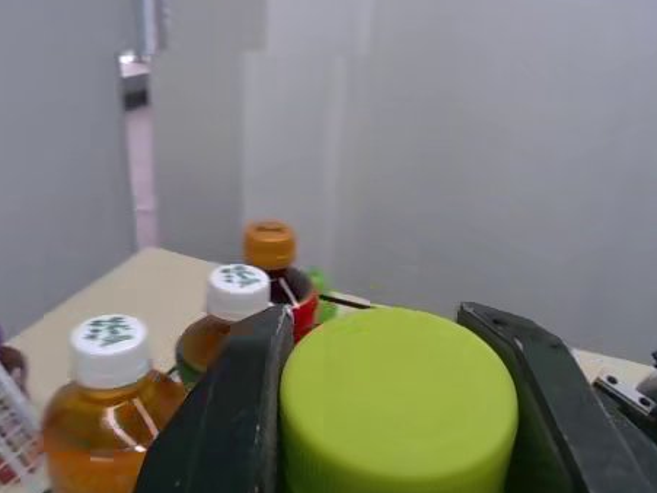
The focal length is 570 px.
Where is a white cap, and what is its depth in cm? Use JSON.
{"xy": [111, 356], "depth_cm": 22.6}
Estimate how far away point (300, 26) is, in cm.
90.9
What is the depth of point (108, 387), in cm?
22.9
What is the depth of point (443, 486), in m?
0.065
